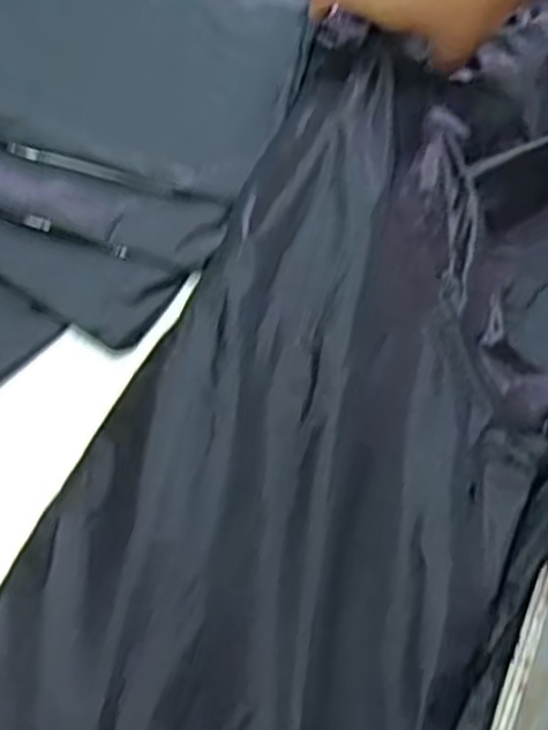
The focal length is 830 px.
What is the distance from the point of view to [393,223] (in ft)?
1.46

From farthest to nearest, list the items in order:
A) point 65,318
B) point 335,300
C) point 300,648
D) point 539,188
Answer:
point 539,188 → point 65,318 → point 335,300 → point 300,648

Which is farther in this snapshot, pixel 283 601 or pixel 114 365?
pixel 114 365

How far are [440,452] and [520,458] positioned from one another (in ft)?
0.14

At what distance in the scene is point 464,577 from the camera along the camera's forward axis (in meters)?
0.39

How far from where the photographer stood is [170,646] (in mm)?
358

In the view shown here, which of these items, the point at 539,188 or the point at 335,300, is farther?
the point at 539,188

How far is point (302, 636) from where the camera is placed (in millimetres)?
375

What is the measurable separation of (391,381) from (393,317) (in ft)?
0.11

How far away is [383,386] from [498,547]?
8.9cm

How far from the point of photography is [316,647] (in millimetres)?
375

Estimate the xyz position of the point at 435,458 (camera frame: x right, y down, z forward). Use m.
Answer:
(0.075, 0.043, 0.406)

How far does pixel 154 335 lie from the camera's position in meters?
0.45

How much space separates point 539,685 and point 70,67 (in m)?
0.43

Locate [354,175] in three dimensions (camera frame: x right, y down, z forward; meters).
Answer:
(0.043, -0.101, 0.442)

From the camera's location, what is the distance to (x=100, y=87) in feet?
1.62

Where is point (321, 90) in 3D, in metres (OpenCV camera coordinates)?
(0.029, -0.170, 0.506)

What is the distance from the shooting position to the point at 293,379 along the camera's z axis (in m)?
0.40

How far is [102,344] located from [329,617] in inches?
7.19

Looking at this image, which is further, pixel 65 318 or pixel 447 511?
pixel 65 318

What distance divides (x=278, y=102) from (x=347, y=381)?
0.652 ft

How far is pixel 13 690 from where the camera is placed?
1.139 ft

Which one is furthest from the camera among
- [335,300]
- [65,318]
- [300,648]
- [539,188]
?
[539,188]
